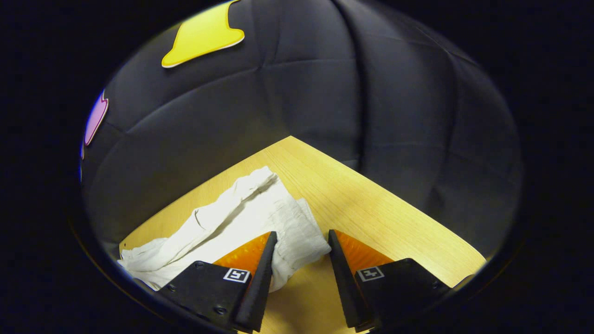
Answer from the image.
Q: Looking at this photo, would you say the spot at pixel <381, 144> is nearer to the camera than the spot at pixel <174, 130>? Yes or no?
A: No
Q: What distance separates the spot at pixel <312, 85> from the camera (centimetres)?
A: About 41 cm.
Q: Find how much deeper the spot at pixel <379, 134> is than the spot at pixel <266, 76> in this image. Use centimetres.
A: The spot at pixel <379, 134> sits 16 cm further back.
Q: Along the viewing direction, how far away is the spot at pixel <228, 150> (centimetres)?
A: Approximately 39 cm.
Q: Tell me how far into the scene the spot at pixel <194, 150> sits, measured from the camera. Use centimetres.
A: About 32 cm from the camera.
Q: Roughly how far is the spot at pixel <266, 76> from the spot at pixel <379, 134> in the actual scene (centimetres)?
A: About 44 cm, straight-line.
